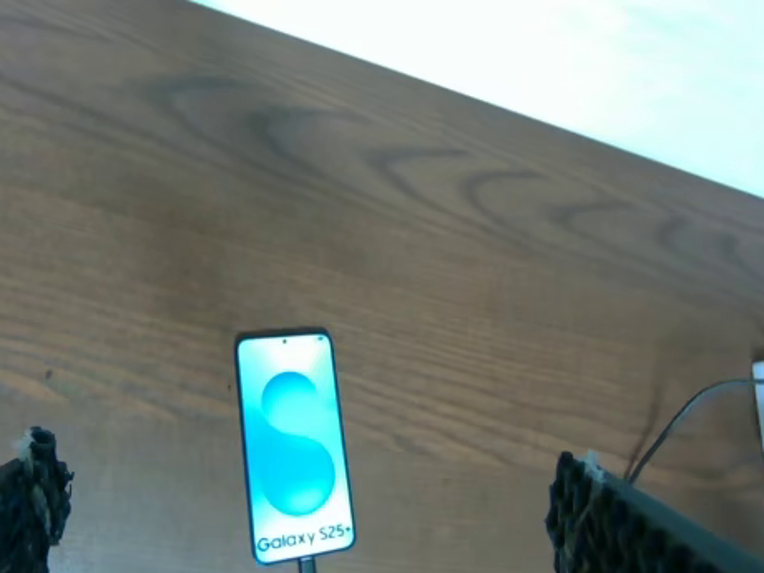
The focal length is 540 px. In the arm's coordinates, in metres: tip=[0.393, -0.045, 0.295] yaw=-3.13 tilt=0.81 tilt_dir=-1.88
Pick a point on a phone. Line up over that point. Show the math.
Phone: at (299, 497)
Where the gripper would land: (171, 471)
Error right in the image ~ 0.089 m
Error up in the image ~ -0.017 m
Image right, in the arm's axes = (cos(yaw), sin(yaw)) = (cos(-3.13), sin(-3.13)) = (-1.000, -0.012)
Image up, in the arm's axes = (-sin(yaw), cos(yaw)) = (0.012, -1.000)
Move = error right * image right + error up * image up = 0.089 * (-1.000, -0.012) + (-0.017) * (0.012, -1.000) = (-0.089, 0.016) m
Goal = tip + move = (0.393, -0.045) + (-0.089, 0.016) = (0.304, -0.029) m
Distance to move = sqrt((-0.089)**2 + 0.016**2) = 0.090 m
Lined up to begin with (within 0.02 m)? 0.090 >= 0.02, so no
